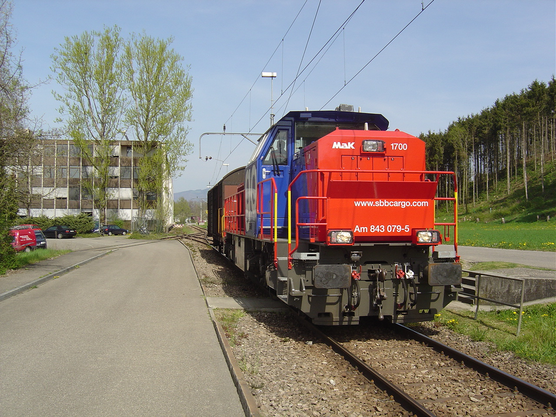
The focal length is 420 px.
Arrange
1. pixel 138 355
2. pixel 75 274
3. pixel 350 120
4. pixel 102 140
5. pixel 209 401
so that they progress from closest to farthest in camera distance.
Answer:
pixel 209 401 < pixel 138 355 < pixel 350 120 < pixel 75 274 < pixel 102 140

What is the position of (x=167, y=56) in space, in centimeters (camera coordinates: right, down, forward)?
(-1016, -1390, 3891)

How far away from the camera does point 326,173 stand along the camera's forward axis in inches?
253

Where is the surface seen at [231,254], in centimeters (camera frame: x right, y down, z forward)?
(-139, 139, 1278)

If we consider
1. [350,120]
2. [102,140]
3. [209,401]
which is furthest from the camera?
[102,140]

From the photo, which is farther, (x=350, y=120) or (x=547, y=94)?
(x=547, y=94)

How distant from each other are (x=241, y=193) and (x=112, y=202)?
49323mm

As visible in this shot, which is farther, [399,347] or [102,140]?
[102,140]

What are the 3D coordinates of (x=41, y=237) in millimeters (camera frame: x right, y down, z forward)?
(-13414, 1666, 24141)

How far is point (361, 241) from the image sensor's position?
6.25 m

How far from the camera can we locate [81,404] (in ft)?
13.9

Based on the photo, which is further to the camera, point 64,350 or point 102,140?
point 102,140

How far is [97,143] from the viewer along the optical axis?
140 ft

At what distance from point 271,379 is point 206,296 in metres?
5.52

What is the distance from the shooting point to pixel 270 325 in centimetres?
753

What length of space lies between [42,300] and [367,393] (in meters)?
8.04

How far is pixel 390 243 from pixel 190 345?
3315 mm

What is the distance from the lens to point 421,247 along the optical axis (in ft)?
21.1

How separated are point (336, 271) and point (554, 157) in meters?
67.1

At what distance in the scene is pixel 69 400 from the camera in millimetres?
4332

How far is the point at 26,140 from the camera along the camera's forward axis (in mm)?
12812

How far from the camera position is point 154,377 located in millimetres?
4992

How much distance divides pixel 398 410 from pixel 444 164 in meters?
63.3
